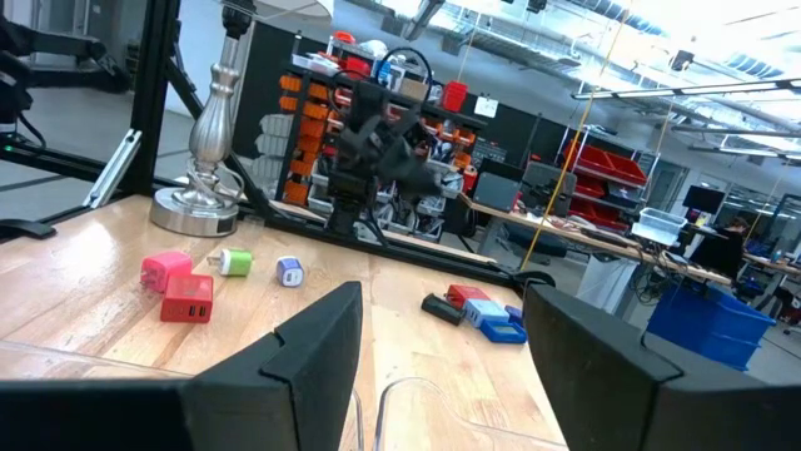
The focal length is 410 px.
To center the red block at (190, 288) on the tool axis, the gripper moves 22.0 cm to the left and 14.1 cm down.
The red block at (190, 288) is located 36.5 cm from the end effector's fingertips.
